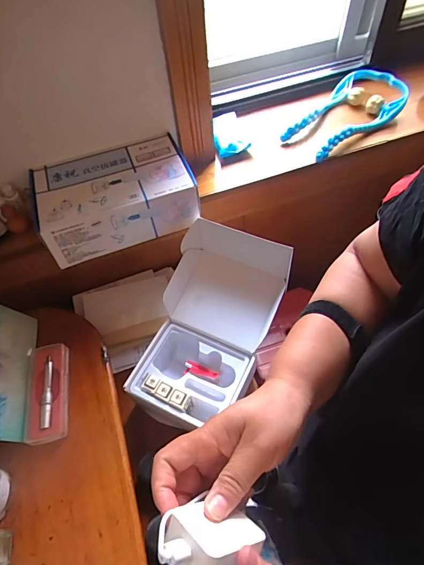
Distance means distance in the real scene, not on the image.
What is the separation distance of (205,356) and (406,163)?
0.806m

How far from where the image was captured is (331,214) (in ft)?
3.625

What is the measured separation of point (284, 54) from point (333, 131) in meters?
0.428

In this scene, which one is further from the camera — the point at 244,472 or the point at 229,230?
the point at 229,230

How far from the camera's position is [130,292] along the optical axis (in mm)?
877

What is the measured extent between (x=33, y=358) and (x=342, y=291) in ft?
2.011

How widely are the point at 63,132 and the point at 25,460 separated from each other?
69.6 cm

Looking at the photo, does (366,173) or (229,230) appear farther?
(366,173)

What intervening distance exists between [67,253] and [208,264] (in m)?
0.290

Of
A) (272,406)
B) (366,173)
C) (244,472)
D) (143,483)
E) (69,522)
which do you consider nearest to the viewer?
(244,472)

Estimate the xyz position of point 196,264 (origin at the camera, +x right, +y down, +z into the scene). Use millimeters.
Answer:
(-33, -40, 773)

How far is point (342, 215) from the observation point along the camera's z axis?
3.673 feet

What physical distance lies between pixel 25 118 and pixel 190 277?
516mm

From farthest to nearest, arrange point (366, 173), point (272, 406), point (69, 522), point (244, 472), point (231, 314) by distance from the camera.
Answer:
point (366, 173) > point (231, 314) > point (69, 522) > point (272, 406) > point (244, 472)

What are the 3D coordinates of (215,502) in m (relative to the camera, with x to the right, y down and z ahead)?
(0.002, 0.152, 0.247)

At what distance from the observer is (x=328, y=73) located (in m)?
1.173

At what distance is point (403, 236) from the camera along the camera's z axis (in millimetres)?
298

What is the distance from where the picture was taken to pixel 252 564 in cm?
21.9

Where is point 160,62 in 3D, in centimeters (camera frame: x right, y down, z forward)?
(-10.3, -44.1, 71.5)

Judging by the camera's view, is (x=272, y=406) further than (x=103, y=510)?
No

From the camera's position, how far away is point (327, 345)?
1.093 ft

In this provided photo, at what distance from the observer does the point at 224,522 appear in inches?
9.52

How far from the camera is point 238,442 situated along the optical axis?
0.885 ft
